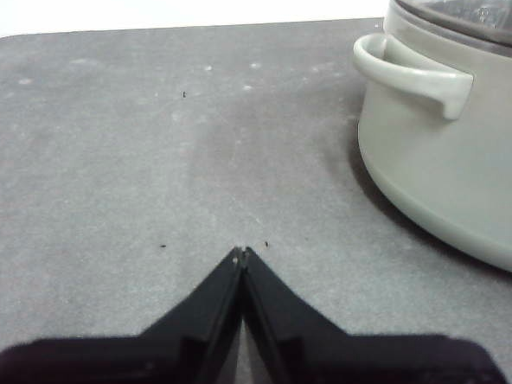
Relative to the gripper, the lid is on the right.
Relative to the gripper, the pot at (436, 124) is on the right.
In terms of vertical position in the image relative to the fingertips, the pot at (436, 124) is further up.
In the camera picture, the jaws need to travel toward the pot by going up.
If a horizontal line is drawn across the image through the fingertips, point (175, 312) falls below it.
